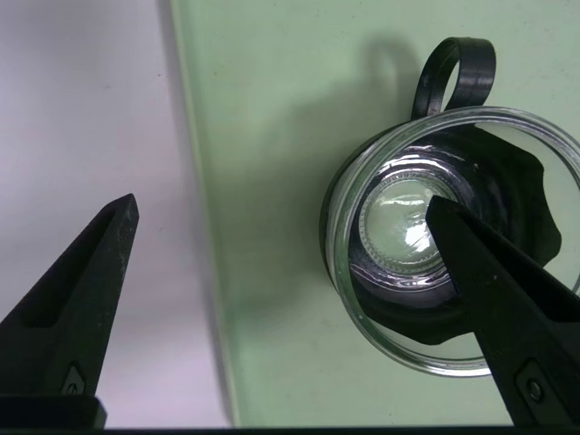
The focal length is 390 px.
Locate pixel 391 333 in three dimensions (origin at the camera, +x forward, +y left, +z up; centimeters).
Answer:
(13.1, -3.3, -3.8)

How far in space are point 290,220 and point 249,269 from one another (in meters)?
0.026

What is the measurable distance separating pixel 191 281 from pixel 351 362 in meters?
0.076

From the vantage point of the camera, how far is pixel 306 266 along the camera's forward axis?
16.0 cm

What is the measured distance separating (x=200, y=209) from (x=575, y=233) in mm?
152

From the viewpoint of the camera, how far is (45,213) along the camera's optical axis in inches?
5.96

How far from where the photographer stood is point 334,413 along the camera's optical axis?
0.169m

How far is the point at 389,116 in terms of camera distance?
15.6cm

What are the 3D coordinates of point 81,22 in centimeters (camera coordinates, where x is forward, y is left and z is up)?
(14.4, 8.1, 7.6)

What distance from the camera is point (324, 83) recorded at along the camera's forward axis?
0.499 feet

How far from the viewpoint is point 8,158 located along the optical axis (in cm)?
14.7

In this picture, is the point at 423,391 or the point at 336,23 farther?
the point at 423,391

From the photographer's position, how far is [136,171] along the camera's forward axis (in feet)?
0.500

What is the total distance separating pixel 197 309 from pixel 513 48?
161 millimetres

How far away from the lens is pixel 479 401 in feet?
0.569

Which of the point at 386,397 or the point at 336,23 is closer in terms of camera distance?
the point at 336,23
